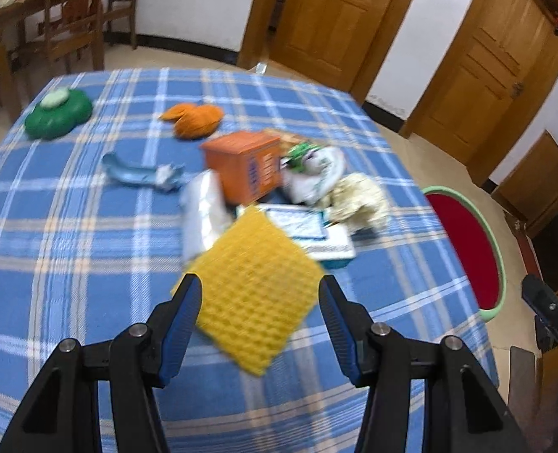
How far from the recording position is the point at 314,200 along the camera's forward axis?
201 millimetres

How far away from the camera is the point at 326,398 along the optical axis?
0.476ft

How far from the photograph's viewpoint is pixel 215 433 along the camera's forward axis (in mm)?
115

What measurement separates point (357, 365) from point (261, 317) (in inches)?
3.31

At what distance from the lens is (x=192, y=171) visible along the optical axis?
22.5 centimetres

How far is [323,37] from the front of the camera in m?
1.592

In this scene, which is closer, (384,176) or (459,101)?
(384,176)

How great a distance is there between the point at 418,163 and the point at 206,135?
1714mm

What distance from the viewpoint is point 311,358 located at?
0.160 m

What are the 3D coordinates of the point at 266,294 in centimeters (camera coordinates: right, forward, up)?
(-0.7, 14.9, -4.0)

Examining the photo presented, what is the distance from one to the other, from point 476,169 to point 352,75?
1.393 meters

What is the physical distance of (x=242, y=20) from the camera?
138.3cm

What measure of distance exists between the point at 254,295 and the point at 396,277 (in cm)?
14.4

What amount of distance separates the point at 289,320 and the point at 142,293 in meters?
0.098

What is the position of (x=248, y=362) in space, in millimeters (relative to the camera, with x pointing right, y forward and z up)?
(-17, 139, -82)

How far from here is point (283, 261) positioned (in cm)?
15.8

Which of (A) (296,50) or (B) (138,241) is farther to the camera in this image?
(A) (296,50)

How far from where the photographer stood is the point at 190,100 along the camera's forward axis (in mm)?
294

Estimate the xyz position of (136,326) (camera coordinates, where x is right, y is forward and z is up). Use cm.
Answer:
(-4.7, 7.3, -3.4)

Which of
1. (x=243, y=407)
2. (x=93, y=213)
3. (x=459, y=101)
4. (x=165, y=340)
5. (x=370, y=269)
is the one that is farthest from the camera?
(x=459, y=101)

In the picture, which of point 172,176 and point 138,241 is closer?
point 138,241

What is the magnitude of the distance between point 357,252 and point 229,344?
0.454ft

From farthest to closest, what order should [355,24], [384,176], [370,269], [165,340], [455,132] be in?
[455,132] → [355,24] → [384,176] → [370,269] → [165,340]
